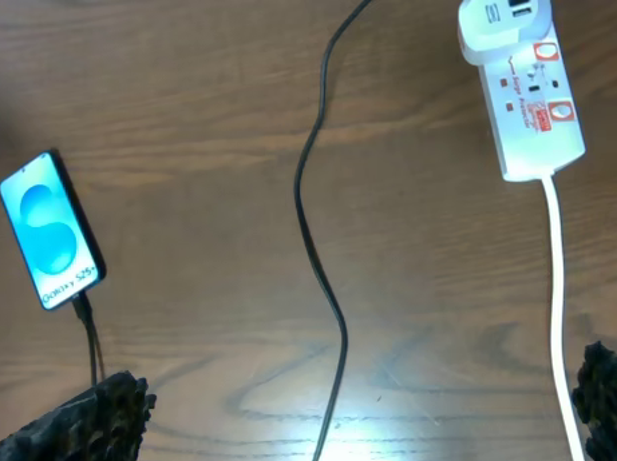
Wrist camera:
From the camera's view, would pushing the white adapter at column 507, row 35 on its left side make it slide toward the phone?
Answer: no
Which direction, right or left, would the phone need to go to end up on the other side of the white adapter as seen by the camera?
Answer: right
